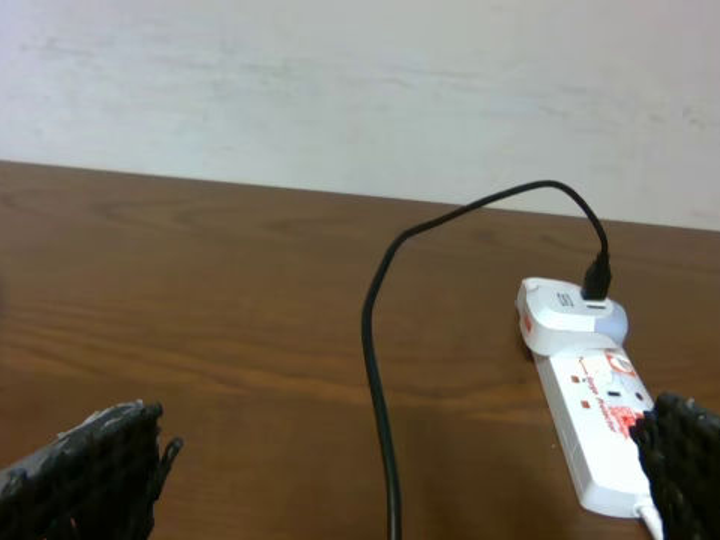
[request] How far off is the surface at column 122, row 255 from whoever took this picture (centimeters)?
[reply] It's roughly 47.4 cm from the lens.
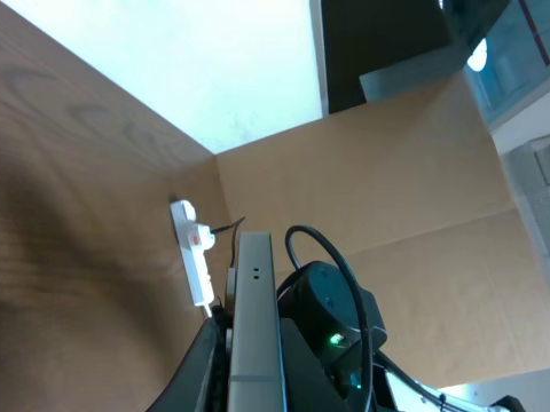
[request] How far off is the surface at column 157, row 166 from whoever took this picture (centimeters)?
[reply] It's roughly 73.7 cm from the lens.
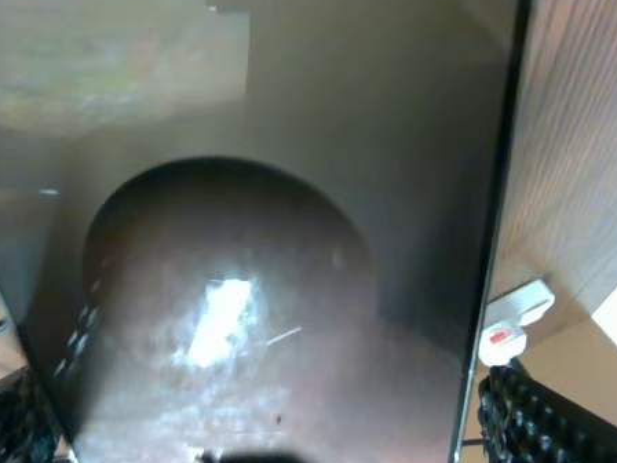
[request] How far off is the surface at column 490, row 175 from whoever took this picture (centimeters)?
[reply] It's roughly 29.2 cm from the lens.
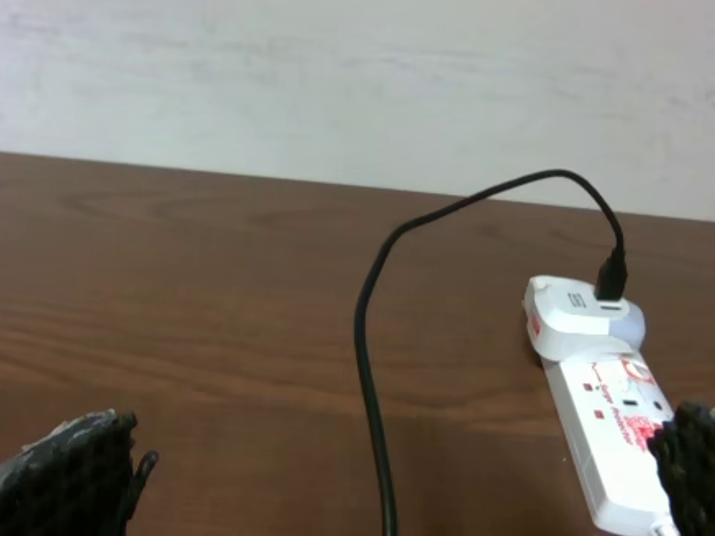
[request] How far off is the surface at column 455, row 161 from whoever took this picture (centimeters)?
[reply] It's roughly 60.5 cm from the lens.
